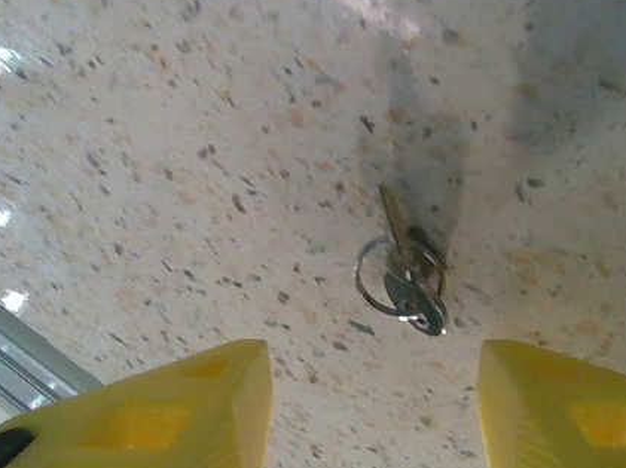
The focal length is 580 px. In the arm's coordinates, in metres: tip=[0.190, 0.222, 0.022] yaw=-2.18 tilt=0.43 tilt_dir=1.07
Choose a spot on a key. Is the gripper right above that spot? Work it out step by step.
Key: at (400, 268)
Going straight down, the gripper lands at: (403, 314)
Offset right in the picture ≈ -0.001 m
Offset up in the picture ≈ 0.009 m
Picture right, in the arm's axes = (cos(yaw), sin(yaw)) = (cos(-2.18), sin(-2.18)) = (-0.572, -0.820)
Picture up, in the arm's axes = (-sin(yaw), cos(yaw)) = (0.820, -0.572)
Move = offset right × picture right + offset up × picture up = -0.001 × (-0.572, -0.820) + 0.009 × (0.820, -0.572) = (0.008, -0.004) m
Goal = tip + move = (0.190, 0.222) + (0.008, -0.004) = (0.198, 0.218) m
Distance to move = √(0.008² + (-0.004)²) = 0.009 m
Lined up (within 0.02 m)? 0.009 < 0.02, so yes
